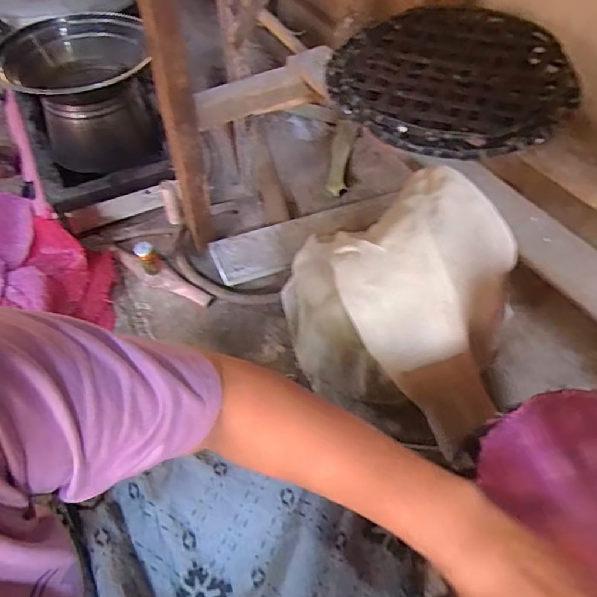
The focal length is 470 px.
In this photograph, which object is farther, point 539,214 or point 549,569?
point 539,214

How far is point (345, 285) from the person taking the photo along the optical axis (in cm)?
58.2

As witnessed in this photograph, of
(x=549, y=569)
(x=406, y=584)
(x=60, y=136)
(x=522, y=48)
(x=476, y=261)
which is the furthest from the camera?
(x=60, y=136)

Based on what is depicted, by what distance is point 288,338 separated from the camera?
3.162ft

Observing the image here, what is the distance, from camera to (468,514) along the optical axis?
0.300 m

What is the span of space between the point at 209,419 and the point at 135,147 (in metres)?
0.867

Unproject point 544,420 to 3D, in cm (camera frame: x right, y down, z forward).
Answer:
(22.6, 11.2, 44.3)

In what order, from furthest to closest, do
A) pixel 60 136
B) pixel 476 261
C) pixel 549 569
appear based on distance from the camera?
1. pixel 60 136
2. pixel 476 261
3. pixel 549 569

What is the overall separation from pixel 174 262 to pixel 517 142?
0.688m

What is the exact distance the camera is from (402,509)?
0.311m

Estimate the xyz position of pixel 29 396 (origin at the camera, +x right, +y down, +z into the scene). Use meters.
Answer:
(-0.124, 0.045, 0.216)

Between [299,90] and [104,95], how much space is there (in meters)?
0.381

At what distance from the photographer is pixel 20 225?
3.667ft

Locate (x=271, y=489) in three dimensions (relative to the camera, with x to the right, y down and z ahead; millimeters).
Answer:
(-28, 194, 485)

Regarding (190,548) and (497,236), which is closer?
(190,548)

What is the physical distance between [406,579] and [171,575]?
8.61 inches

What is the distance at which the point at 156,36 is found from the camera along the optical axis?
2.287 ft

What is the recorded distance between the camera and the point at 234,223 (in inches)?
46.00

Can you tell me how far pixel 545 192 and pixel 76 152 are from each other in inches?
40.73

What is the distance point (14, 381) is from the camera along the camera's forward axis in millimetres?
208

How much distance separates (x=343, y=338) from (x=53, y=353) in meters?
0.482

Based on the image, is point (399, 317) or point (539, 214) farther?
point (539, 214)

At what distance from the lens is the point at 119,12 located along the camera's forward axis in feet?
3.449
